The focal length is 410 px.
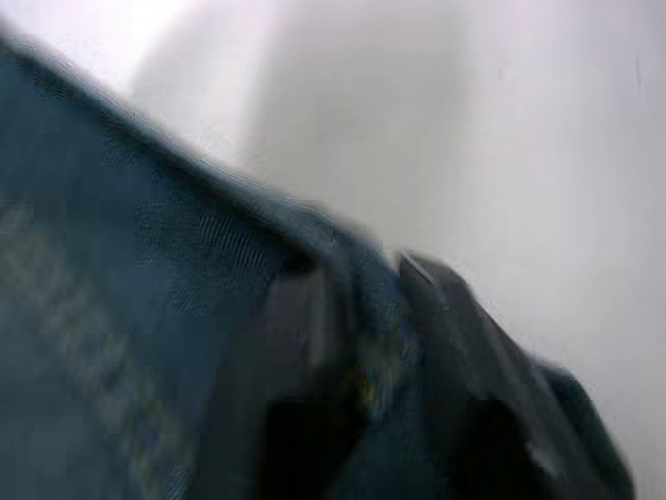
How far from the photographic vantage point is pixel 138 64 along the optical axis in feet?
0.663

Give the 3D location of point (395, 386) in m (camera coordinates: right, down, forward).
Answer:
(0.011, 0.024, 0.073)

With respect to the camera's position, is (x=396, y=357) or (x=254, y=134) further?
(x=254, y=134)

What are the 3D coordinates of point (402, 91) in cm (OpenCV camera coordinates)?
(3.1, -6.8, 17.7)

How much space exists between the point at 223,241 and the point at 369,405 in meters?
0.060

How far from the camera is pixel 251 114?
180 millimetres

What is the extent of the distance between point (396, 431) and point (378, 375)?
11 millimetres

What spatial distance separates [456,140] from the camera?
0.531ft

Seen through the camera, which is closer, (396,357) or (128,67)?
(396,357)

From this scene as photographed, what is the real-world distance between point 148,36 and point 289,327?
214 millimetres

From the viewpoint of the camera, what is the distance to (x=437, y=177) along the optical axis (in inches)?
6.08

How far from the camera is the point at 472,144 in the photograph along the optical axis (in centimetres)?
16.0

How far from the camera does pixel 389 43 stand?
0.191 meters

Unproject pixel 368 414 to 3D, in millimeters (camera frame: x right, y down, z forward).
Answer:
(7, 29, 71)

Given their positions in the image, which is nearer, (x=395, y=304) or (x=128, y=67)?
(x=395, y=304)

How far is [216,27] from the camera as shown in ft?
0.693

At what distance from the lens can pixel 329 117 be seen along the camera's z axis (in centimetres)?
17.5

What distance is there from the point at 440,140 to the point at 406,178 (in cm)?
2.4

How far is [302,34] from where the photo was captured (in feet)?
0.661

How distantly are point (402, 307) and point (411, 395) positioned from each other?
0.050 feet
